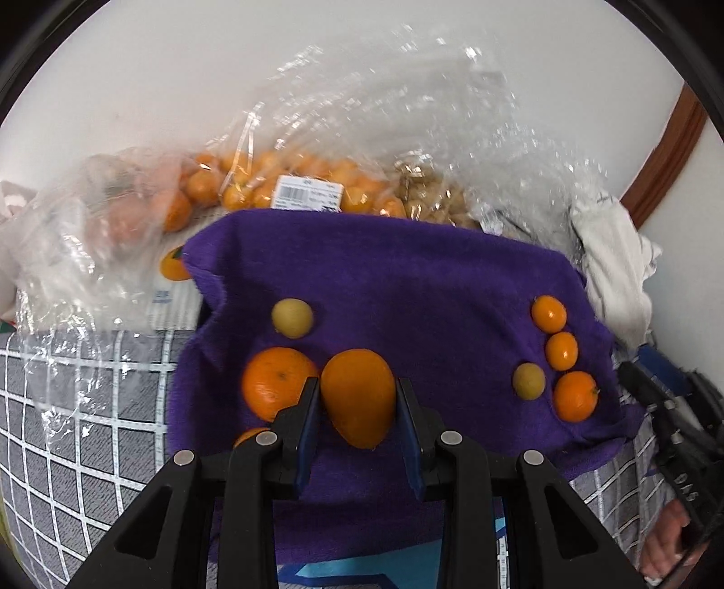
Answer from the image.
Question: Rotating the picture 90 degrees counterclockwise, which would sit farther right, the white barcode price label seen at 295,193 or the pale yellow fruit seen at 292,317?
Answer: The pale yellow fruit

Question: Judging sizes from this photo as if everything were the same distance away, would you overestimate or underestimate the size of the orange fruit seen at 275,377 relative to the white barcode price label seen at 295,193?
Answer: Overestimate

Question: Suppose a laser rangefinder on the camera measures both. Which reflection returns later, the orange fruit seen at 275,377 or the white barcode price label seen at 295,193?
Answer: The white barcode price label

